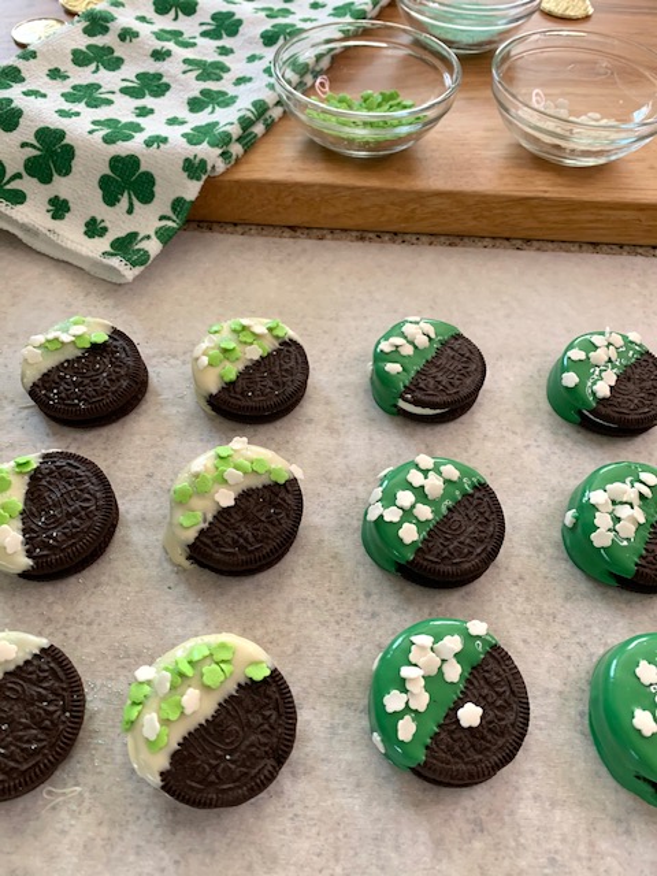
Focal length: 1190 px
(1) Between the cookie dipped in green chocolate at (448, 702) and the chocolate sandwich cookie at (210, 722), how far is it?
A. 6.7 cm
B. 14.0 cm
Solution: A
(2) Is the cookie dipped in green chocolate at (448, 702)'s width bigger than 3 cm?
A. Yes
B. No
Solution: A
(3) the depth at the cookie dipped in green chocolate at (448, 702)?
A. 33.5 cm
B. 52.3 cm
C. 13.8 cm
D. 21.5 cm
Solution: A
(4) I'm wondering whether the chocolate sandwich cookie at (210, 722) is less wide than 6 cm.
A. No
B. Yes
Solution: B
